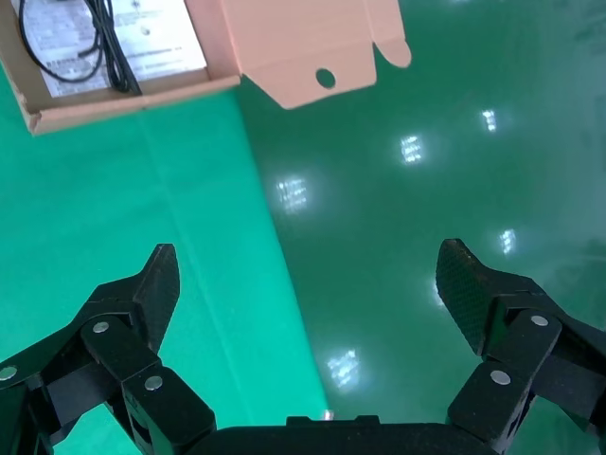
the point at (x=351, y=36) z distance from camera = 51.3 cm
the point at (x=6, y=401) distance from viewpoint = 7.6 cm
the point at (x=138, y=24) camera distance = 36.1 cm
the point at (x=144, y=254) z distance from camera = 36.6 cm
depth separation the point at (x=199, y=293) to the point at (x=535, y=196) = 43.4 cm
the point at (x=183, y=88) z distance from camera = 35.1 cm
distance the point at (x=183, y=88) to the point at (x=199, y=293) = 19.0 cm
